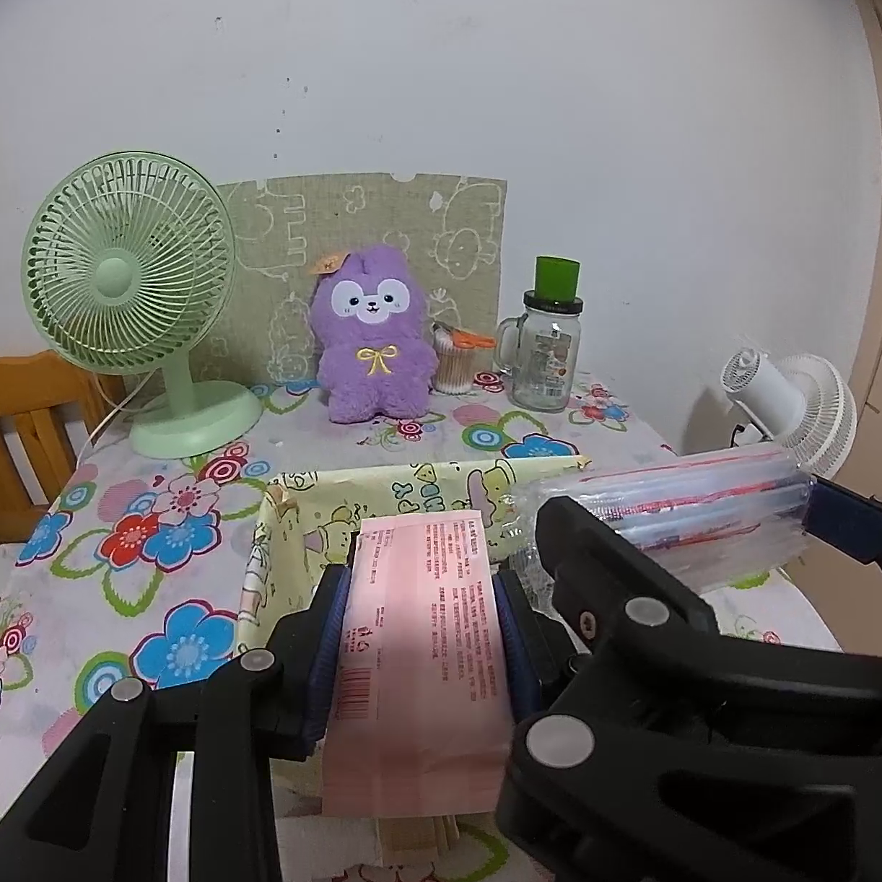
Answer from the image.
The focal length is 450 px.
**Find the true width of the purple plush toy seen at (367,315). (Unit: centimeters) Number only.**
12.0

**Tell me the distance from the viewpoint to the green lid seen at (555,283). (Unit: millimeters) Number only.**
459

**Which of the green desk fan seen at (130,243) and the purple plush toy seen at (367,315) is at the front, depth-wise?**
green desk fan

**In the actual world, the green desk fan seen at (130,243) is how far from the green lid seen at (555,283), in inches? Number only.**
17.1

